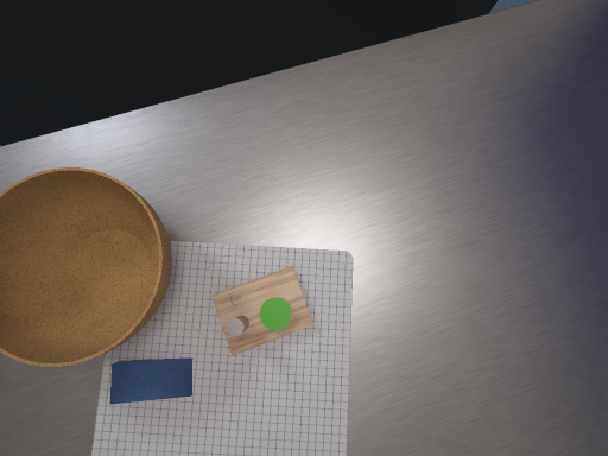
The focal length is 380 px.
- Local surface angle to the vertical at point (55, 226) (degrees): 39
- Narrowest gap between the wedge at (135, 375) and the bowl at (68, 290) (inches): 1.4
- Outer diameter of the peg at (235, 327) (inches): 0.8
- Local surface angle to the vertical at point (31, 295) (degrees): 33
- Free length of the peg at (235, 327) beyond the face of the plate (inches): 1.9
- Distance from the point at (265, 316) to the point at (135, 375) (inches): 6.7
